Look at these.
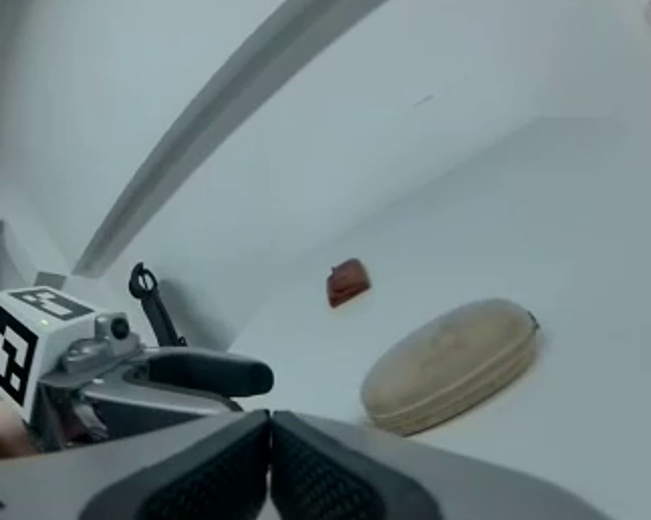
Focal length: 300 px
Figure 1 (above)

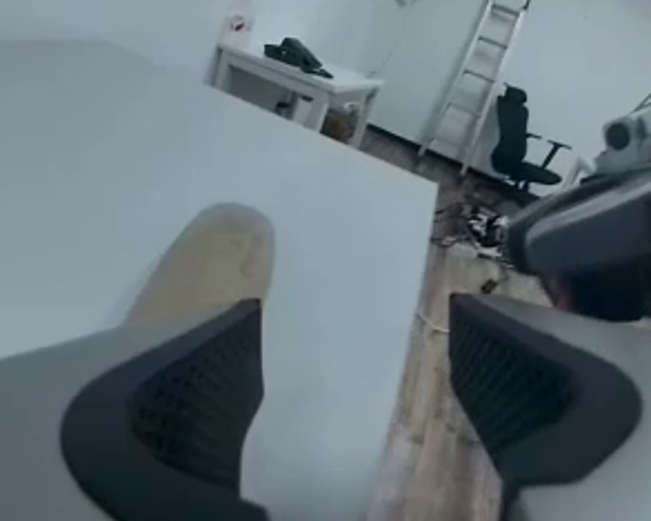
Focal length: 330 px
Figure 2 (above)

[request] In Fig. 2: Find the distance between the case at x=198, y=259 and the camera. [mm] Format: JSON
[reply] {"value_mm": 221}
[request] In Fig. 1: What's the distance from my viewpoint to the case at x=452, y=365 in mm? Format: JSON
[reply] {"value_mm": 219}
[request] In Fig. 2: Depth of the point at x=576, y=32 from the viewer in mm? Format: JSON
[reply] {"value_mm": 2187}
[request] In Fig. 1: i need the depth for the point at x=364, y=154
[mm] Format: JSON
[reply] {"value_mm": 1042}
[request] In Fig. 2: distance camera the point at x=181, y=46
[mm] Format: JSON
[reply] {"value_mm": 1040}
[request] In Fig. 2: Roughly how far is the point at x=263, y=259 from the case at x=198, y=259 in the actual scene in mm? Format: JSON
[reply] {"value_mm": 50}
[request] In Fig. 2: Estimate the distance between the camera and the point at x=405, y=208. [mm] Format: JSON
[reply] {"value_mm": 498}
